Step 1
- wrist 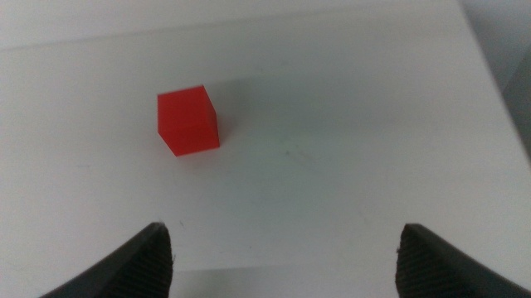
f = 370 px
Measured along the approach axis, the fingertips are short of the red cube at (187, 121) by 253 mm.
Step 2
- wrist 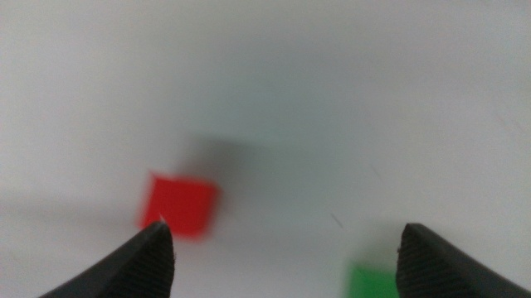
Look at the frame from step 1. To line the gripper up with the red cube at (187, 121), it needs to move 84 mm left.
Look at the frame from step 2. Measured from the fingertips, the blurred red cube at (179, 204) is 189 mm away.
